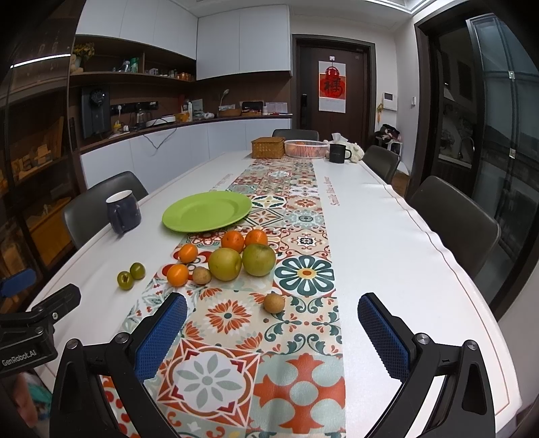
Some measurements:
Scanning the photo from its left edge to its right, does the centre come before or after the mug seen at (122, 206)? after
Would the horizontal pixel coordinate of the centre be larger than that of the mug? yes
